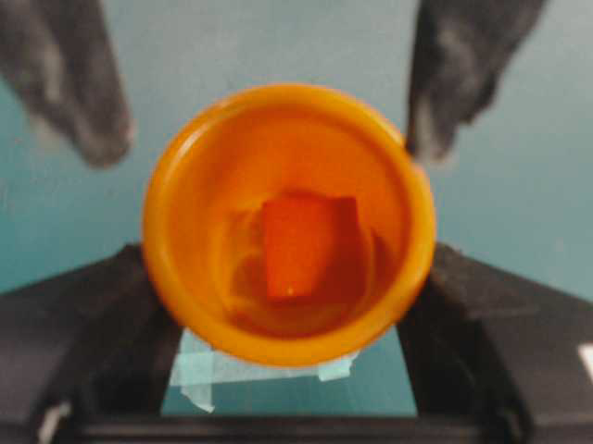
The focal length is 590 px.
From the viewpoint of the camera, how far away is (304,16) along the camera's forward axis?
261 millimetres

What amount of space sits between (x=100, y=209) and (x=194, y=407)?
9.0 centimetres

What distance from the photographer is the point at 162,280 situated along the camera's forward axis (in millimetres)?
109

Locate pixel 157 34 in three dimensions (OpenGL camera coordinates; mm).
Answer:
(-58, 83, -266)

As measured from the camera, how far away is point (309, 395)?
223mm

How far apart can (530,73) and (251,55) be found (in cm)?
11.8

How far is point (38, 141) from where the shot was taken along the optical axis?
0.844ft

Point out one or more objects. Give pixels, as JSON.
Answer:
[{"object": "cup", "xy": [186, 166]}, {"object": "orange block", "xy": [306, 242]}]

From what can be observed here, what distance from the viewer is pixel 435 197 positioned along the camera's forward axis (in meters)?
0.235

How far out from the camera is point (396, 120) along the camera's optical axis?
0.799ft

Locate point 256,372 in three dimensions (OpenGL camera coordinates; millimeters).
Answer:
(-11, -59, -227)

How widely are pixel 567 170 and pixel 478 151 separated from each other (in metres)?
0.035

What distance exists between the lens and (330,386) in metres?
0.223

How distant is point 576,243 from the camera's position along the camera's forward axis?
22.5 cm
